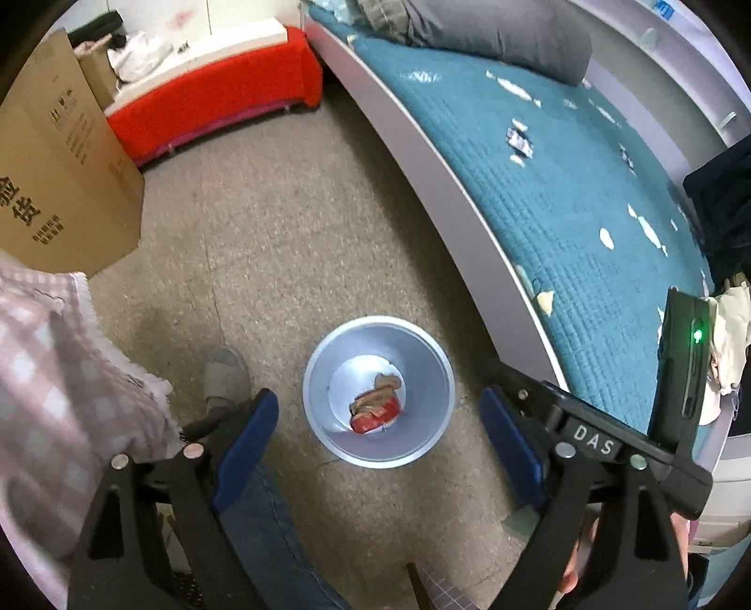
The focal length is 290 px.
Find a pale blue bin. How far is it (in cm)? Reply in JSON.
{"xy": [423, 371], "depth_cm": 56.5}
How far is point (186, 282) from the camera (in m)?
0.71
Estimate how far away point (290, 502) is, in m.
0.59
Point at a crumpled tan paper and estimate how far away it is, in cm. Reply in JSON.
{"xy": [387, 380], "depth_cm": 68.6}
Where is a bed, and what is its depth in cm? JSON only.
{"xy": [554, 197], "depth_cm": 40.2}
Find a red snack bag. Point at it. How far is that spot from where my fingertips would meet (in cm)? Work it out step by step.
Where the fingertips would meet: at (377, 388), depth ≈ 13.1 cm
Red snack bag: at (376, 415), depth ≈ 62.8 cm
Ahead = object depth - fingertip depth = 62.8 - 13.1 = 49.7 cm
Right of the fingertips ≈ -0.3 cm
Down from the fingertips ≈ 19.7 cm
Total distance = √(ahead² + right² + down²) = √(49.7² + (-0.3)² + 19.7²) = 53.5 cm
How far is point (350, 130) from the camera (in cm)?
94.1
